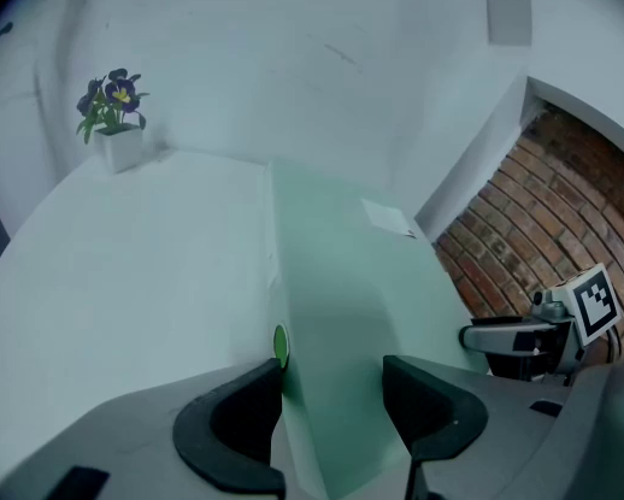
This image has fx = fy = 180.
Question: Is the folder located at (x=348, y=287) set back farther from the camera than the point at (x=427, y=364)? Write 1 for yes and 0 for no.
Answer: 1

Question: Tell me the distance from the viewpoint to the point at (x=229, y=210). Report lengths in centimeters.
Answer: 25.2 centimeters

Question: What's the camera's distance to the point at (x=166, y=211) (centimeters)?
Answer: 20.4 centimeters

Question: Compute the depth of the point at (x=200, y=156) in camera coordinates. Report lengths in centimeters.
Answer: 34.0 centimeters

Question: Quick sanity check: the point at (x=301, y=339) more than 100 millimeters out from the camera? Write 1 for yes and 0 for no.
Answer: 0

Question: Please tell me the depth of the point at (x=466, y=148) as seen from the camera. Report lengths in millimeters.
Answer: 372 millimeters

